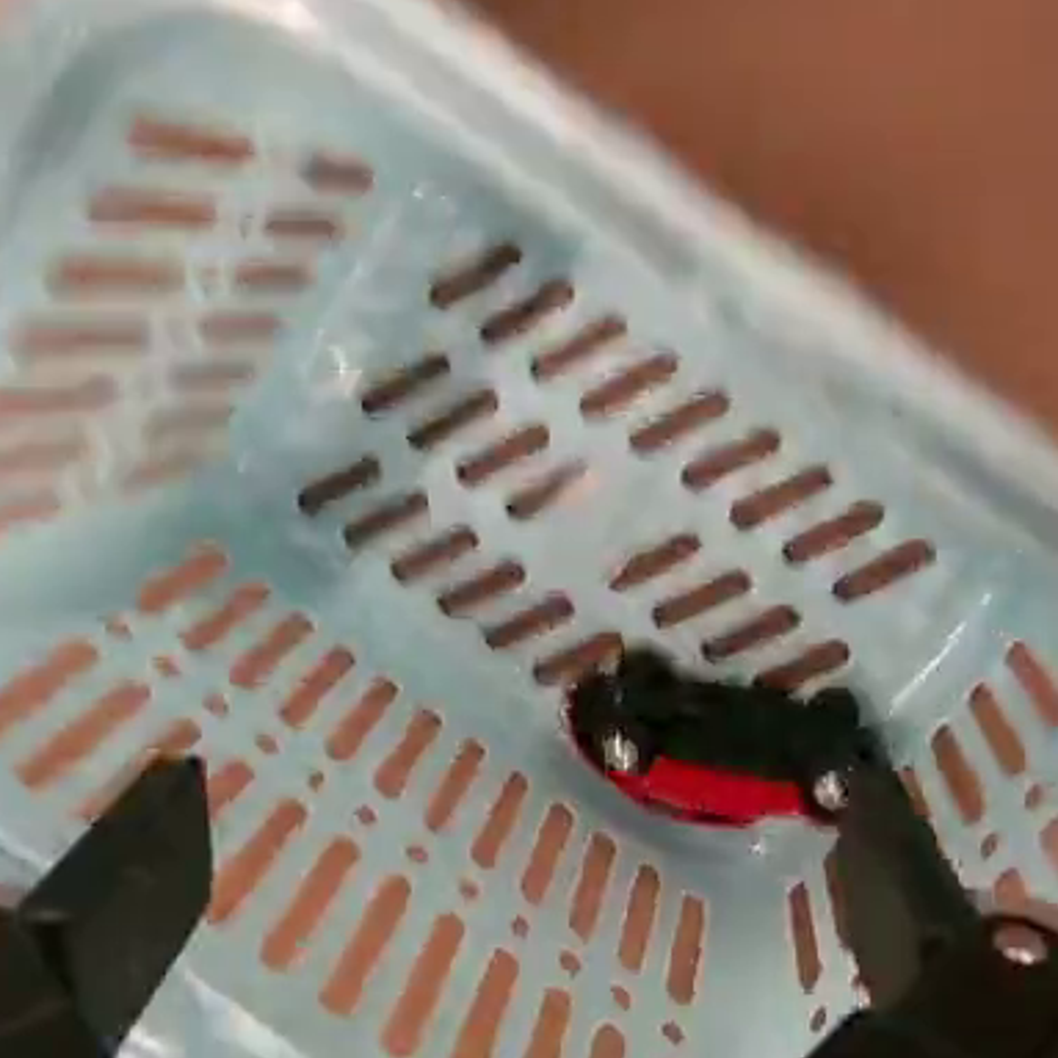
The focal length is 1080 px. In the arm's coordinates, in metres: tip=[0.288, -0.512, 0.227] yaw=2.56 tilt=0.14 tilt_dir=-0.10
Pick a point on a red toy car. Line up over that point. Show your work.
Red toy car: pixel (727, 755)
Where the gripper would land: (657, 452)
Error right in the image: about 0.027 m
Error up in the image: about -0.102 m
Image right, in the arm's axes = (cos(yaw), sin(yaw)) = (cos(2.56), sin(2.56)) = (-0.836, 0.549)
Image up, in the arm's axes = (-sin(yaw), cos(yaw)) = (-0.549, -0.836)
Move = error right * image right + error up * image up = 0.027 * (-0.836, 0.549) + (-0.102) * (-0.549, -0.836) = (0.033, 0.100) m
Goal = tip + move = (0.288, -0.512) + (0.033, 0.100) = (0.321, -0.412) m
Length of the move = sqrt(0.033^2 + 0.100^2) = 0.105 m
Lined up already (within 0.02 m)? 0.105 >= 0.02, so no
